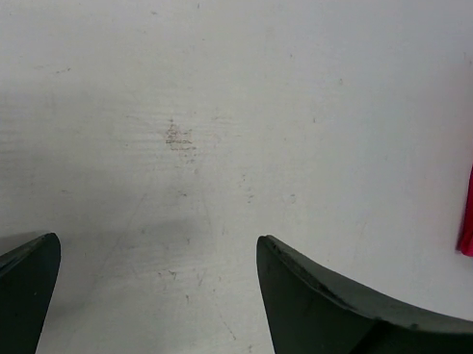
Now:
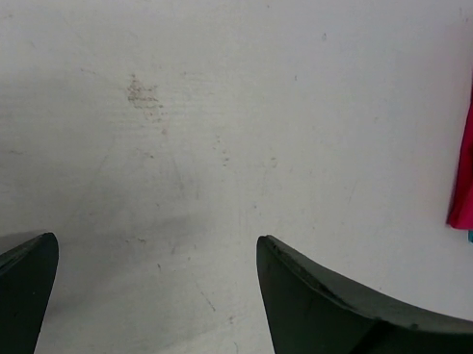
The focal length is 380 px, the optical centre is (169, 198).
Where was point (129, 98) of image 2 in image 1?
[167, 141]
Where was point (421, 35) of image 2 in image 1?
[430, 77]
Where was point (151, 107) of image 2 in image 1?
[186, 149]
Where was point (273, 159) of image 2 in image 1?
[292, 195]
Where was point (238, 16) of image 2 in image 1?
[265, 65]
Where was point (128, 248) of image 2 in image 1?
[160, 280]
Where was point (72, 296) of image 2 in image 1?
[108, 325]
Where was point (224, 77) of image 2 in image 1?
[251, 120]
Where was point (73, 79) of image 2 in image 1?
[119, 124]
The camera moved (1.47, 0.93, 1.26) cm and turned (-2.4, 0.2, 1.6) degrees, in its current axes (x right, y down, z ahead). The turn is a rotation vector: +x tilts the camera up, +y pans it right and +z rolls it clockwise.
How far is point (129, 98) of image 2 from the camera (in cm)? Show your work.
Same point in image 1: (167, 141)
Lens distortion: small
Without the rotation = (167, 141) rotated by (2.4, -0.2, -1.6) degrees = (164, 125)
Parallax in x = 164 - 129 = 35 px
Pixels from centre = 164 - 169 = -5 px
Depth = (focal length * move right - pixels from centre * move ahead) / parallax = (380 * 1.47 - (-5) * 1.26) / 35 = (558.6 - (-6.3)) / 35 = 564.9 / 35 = 16.1 cm
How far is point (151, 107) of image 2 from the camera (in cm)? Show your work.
Same point in image 1: (186, 149)
Lens distortion: small
Without the rotation = (186, 149) rotated by (2.4, -0.2, -1.6) degrees = (183, 132)
Parallax in x = 183 - 151 = 32 px
Pixels from centre = 183 - 169 = 14 px
Depth = (focal length * move right - pixels from centre * move ahead) / parallax = (380 * 1.47 - 14 * 1.26) / 32 = (558.6 - 17.64) / 32 = 540.96 / 32 = 16.9 cm
